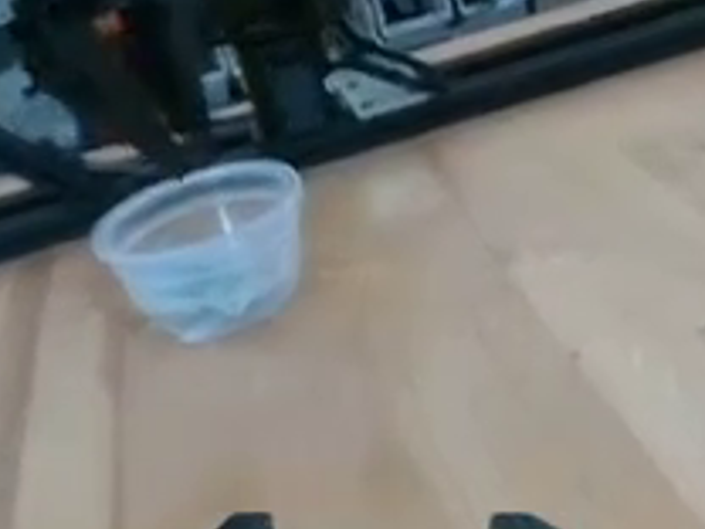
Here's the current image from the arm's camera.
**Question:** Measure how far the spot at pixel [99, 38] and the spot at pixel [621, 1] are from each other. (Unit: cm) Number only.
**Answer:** 47.7

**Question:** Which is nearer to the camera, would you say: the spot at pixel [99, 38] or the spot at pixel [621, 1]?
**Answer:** spot at pixel [99, 38]

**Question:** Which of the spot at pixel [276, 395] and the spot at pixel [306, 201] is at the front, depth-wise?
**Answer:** spot at pixel [276, 395]

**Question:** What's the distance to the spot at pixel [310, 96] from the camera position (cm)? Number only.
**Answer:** 69.7

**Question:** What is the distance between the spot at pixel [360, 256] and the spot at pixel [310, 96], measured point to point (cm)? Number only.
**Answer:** 16.5

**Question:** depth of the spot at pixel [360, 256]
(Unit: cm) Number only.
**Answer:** 57.0

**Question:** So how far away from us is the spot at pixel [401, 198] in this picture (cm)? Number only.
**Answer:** 62.8

